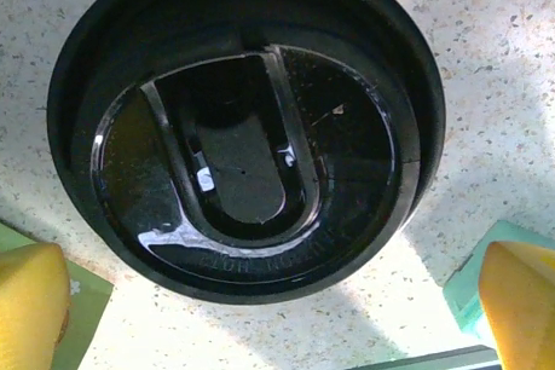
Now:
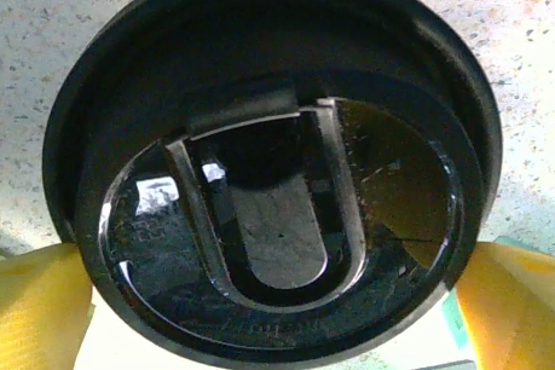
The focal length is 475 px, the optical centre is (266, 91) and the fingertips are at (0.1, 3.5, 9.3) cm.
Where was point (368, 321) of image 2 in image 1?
[327, 257]
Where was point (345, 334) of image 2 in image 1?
[309, 270]
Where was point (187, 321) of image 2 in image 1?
[170, 254]
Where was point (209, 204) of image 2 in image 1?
[179, 144]
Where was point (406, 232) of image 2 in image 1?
[355, 173]
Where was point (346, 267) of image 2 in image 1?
[303, 204]
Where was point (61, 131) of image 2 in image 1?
[62, 86]
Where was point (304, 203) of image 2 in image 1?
[260, 142]
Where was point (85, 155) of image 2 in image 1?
[81, 104]
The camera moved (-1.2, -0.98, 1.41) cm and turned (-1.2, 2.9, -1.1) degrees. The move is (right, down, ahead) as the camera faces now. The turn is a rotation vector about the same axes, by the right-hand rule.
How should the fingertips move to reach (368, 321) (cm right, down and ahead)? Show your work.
In image 1: (327, 257)
Lens distortion: small
Without the rotation = (327, 257) rotated by (1.2, -2.9, 1.1) degrees = (299, 246)
Parallax in y = 246 - 321 = -75 px
Pixels from centre = 246 - 91 = 155 px
Depth = (focal length * move down - pixels from centre * move ahead) / parallax = (475 * (-0.98) - 155 * 1.41) / (-75) = (-465.5 - 218.55) / (-75) = -684.05 / (-75) = 9.1 cm
Right of the camera = (x - centre x) * depth / focal length = (368 - 266) * 9.1 / 475 = 2.0 cm
Down from the camera = (y - centre y) * depth / focal length = (321 - 91) * 9.1 / 475 = 4.4 cm
From the fingertips = (right, down, depth) - fingertips = (2.0, 4.4, 9.1) - (0.1, 3.5, 9.3) = (1.9, 0.9, -0.2) cm
Between the fingers? yes
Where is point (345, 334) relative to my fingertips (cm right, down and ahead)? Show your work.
In image 1: (309, 270)
Lens distortion: small
Without the rotation = (309, 270) rotated by (1.2, -2.9, 1.1) degrees = (281, 259)
Parallax in y = 259 - 334 = -75 px
Pixels from centre = 259 - 91 = 168 px
Depth = (focal length * move down - pixels from centre * move ahead) / parallax = (475 * (-0.98) - 168 * 1.41) / (-75) = (-465.5 - 236.88) / (-75) = -702.38 / (-75) = 9.4 cm
Right of the camera = (x - centre x) * depth / focal length = (345 - 266) * 9.4 / 475 = 1.6 cm
Down from the camera = (y - centre y) * depth / focal length = (334 - 91) * 9.4 / 475 = 4.8 cm
From the fingertips = (right, down, depth) - fingertips = (1.6, 4.8, 9.4) - (0.1, 3.5, 9.3) = (1.5, 1.3, 0.1) cm
Between the fingers? maybe
